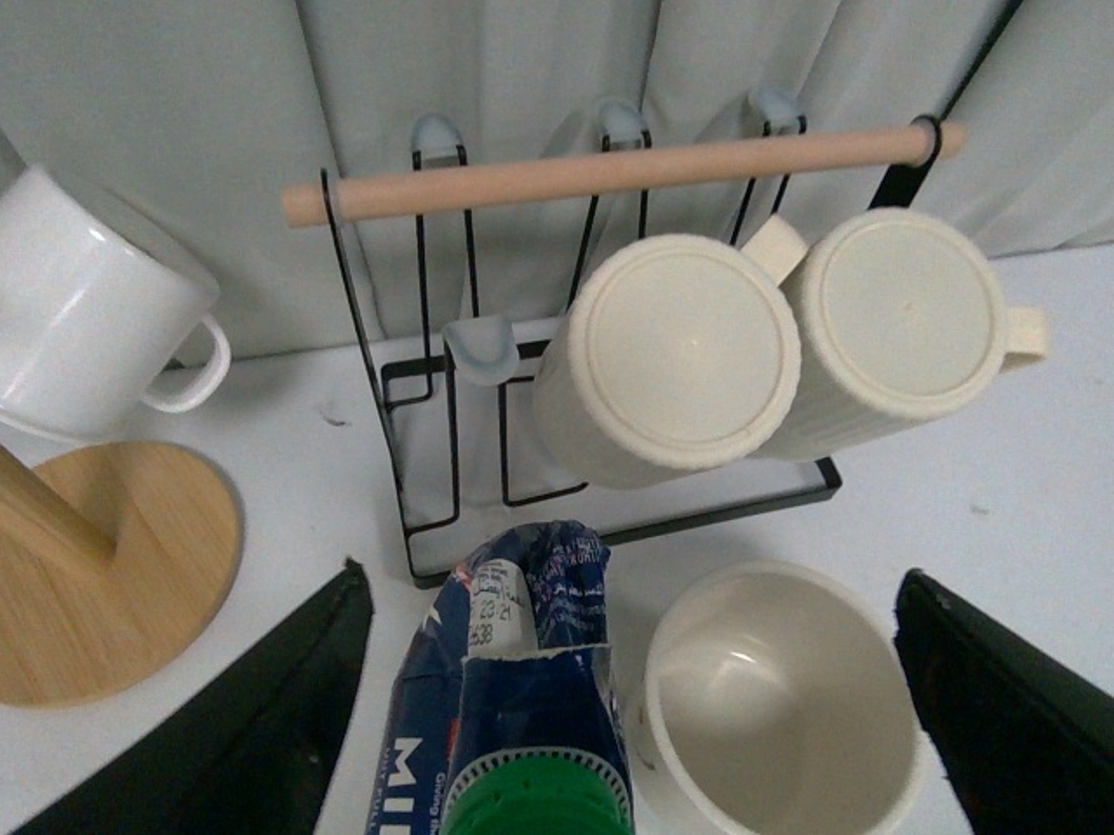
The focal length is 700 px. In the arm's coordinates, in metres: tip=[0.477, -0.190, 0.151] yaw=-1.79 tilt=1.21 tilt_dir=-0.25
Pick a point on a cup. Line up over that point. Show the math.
Cup: at (101, 294)
Spot straight below the gripper: (601, 619)
Gap right in the picture ~ -0.145 m
Gap up in the picture ~ 0.119 m
Picture right, in the arm's axes = (cos(yaw), sin(yaw)) = (cos(-1.79), sin(-1.79)) = (-0.217, -0.976)
Picture up, in the arm's axes = (-sin(yaw), cos(yaw)) = (0.976, -0.217)
Move = gap right * picture right + gap up * picture up = -0.145 * (-0.217, -0.976) + 0.119 * (0.976, -0.217) = (0.148, 0.116) m
Target = tip + move = (0.477, -0.190) + (0.148, 0.116) = (0.625, -0.074) m
Distance to move = sqrt(0.148**2 + 0.116**2) = 0.188 m
Lined up to begin with (within 0.02 m)? 0.188 >= 0.02, so no
